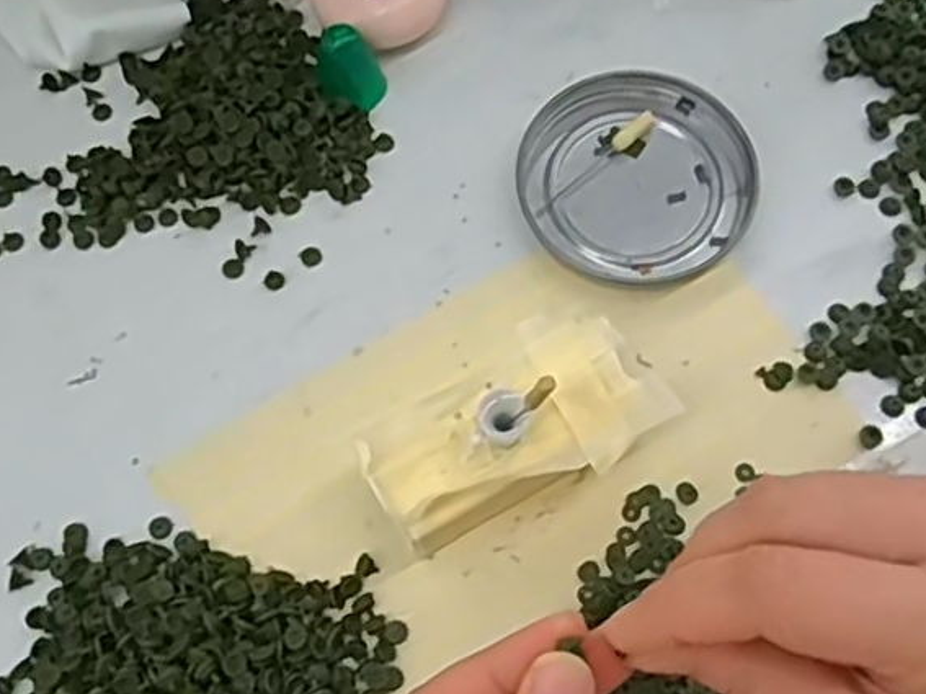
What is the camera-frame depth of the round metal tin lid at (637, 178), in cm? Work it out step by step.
Opposite edges: (515, 178), (759, 178)
Physical span across the line of sight ≈ 8.4 cm
Apparent span = 759 - 515 = 244 px
Focal length ≈ 970 px
Distance from the camera = focal length * physical span / apparent span = 970 * 8.4 / 244 = 33.4 cm
